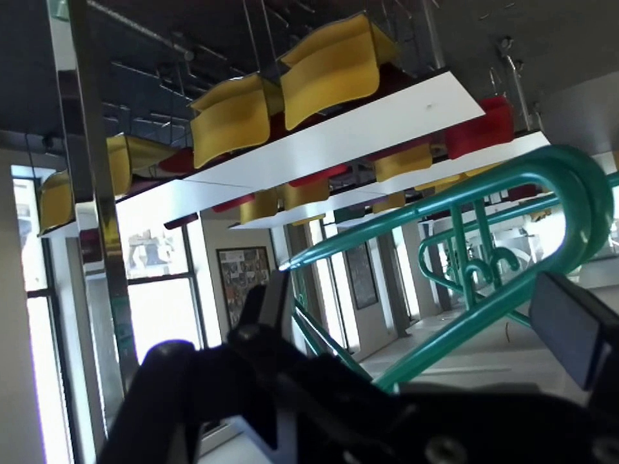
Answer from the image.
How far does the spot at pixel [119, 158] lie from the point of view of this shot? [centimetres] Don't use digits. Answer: two hundred forty-eight centimetres
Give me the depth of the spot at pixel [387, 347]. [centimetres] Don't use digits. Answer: seven hundred fifty-five centimetres
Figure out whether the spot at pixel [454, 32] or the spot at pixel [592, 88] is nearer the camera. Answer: the spot at pixel [454, 32]
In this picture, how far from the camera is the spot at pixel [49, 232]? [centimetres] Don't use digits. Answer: three hundred thirteen centimetres
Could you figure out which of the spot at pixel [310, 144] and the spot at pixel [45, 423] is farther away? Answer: the spot at pixel [45, 423]
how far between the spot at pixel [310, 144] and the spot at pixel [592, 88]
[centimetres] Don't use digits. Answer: three hundred eighty-eight centimetres
